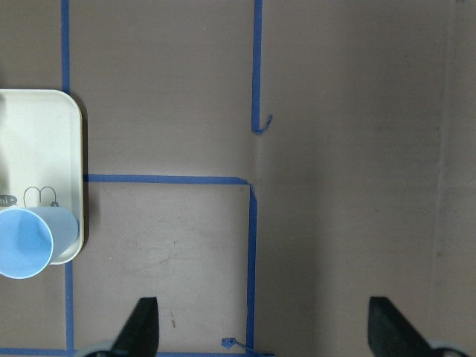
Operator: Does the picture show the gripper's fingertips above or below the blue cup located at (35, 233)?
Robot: Below
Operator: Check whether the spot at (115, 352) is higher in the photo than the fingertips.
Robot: No
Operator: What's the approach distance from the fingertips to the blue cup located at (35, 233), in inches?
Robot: Roughly 10.7 in
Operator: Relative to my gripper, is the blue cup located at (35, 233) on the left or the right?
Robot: Left
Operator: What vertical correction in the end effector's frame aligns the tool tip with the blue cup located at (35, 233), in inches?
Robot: Down: 1.7 in
